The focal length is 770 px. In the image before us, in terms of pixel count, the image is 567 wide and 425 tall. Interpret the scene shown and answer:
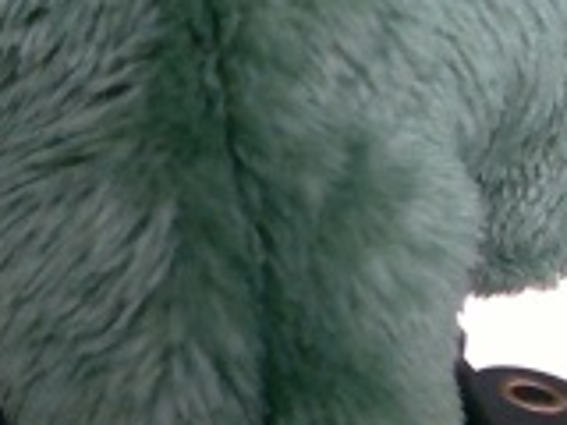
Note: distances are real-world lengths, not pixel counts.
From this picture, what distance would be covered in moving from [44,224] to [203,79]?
0.060ft

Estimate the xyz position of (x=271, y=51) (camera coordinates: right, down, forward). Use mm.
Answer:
(-1, -13, 64)

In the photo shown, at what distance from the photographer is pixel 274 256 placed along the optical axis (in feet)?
0.209

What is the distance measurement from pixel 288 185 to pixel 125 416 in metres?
0.023

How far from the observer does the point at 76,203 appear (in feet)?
0.207

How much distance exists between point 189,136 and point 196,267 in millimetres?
11

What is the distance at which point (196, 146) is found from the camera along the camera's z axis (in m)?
0.064

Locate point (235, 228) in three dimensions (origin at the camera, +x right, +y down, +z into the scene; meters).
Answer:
(-0.004, 0.001, 0.064)

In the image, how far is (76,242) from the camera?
63mm

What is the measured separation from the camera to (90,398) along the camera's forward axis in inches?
2.49

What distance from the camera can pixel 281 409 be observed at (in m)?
0.063

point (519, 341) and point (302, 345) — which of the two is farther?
point (519, 341)

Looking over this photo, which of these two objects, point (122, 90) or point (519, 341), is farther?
point (519, 341)

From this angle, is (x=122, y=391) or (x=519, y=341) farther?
(x=519, y=341)

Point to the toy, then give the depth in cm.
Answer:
[214,150], 6.4 cm

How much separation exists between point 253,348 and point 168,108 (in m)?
0.021

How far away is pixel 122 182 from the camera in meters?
0.063

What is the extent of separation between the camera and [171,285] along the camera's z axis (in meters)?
0.063
